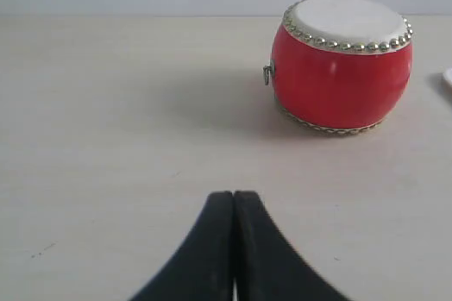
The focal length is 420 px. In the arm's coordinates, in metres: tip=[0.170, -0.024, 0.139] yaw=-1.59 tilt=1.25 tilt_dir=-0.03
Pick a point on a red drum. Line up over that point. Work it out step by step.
Red drum: at (341, 66)
Going straight down, the gripper lands: below the image
Error right in the image ≈ 0.102 m
Error up in the image ≈ 0.244 m
Image right, in the arm's axes = (cos(yaw), sin(yaw)) = (cos(-1.59), sin(-1.59)) = (-0.019, -1.000)
Image up, in the arm's axes = (-sin(yaw), cos(yaw)) = (1.000, -0.019)
Move = error right · image right + error up · image up = 0.102 · (-0.019, -1.000) + 0.244 · (1.000, -0.019) = (0.242, -0.107) m
Target = tip + move = (0.170, -0.024) + (0.242, -0.107) = (0.412, -0.131) m
Length of the move = √(0.242² + (-0.107)²) = 0.265 m
Already lined up (within 0.02 m)? 0.265 ≥ 0.02, so no
